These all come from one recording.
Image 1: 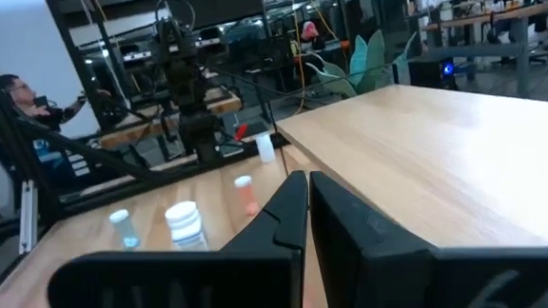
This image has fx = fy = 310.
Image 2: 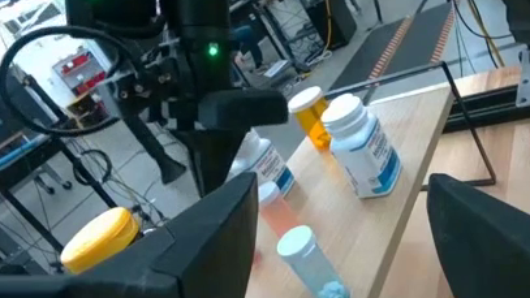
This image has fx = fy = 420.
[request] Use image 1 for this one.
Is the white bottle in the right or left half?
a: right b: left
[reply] b
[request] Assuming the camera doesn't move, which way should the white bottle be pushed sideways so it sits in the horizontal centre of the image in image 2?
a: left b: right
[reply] a
